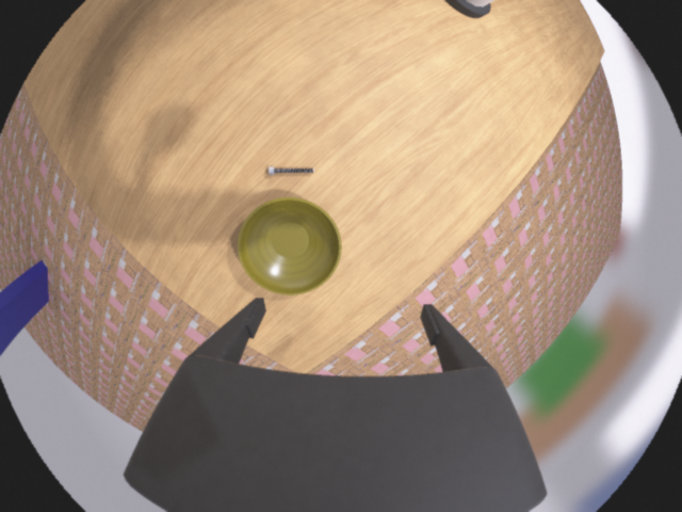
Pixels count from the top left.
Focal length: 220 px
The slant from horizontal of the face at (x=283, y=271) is 35 deg.
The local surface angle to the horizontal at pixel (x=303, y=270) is 36 deg.
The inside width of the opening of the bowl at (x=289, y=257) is 9.8 centimetres.
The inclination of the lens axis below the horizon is 64 deg.
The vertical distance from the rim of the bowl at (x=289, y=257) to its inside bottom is 2.7 centimetres.
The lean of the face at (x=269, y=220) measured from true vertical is 55 deg.
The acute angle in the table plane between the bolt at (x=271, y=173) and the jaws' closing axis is 2 deg.
